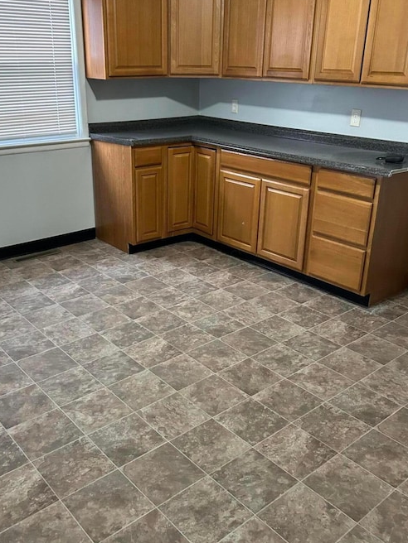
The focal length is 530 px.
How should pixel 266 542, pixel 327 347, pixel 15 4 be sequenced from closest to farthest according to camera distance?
pixel 266 542 < pixel 327 347 < pixel 15 4

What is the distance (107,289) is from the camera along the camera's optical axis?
3673 millimetres

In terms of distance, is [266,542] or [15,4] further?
[15,4]

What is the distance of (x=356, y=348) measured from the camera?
9.82 feet

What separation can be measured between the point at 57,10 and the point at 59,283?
209 centimetres

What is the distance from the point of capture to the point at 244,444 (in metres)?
2.23

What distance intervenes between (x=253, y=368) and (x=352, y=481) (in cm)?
83

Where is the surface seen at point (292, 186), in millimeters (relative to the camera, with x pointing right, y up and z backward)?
(609, 588, -3645)

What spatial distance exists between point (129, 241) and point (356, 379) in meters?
2.23

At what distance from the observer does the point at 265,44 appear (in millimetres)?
3887

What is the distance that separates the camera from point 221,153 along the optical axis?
4108mm

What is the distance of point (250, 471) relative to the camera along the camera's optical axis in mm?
2094

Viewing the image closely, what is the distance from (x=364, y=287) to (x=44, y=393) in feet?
6.72

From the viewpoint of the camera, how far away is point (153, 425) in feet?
7.65

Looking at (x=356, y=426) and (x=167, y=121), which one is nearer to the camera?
(x=356, y=426)

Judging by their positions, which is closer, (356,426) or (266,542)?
(266,542)

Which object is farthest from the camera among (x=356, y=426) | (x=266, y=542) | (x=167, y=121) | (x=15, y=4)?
(x=167, y=121)

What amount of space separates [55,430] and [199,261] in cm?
217

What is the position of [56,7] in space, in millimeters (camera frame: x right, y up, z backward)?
(-1119, 2014, -3921)

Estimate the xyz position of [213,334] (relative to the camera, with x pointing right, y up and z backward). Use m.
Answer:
(0.05, -0.37, -3.10)

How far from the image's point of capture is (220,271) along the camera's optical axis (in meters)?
4.02

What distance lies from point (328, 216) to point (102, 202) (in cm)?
197

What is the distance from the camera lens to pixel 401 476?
2.10 metres
